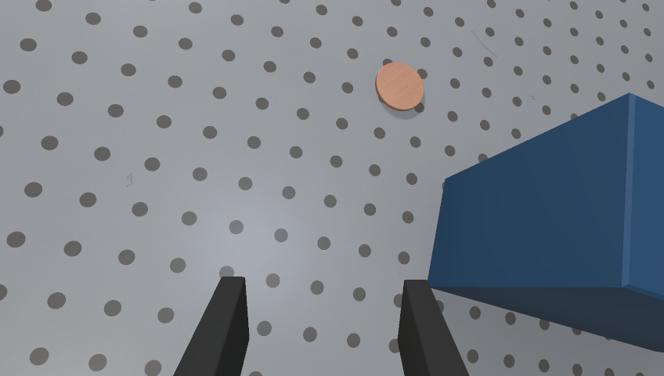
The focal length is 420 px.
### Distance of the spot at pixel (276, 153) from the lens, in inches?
6.1 inches

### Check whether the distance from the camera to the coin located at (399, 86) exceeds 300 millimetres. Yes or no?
no

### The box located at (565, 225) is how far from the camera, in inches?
3.9 inches

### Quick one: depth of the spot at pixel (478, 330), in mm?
159 millimetres

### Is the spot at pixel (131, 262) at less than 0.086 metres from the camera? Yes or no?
no

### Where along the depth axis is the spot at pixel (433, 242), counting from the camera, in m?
0.163 metres

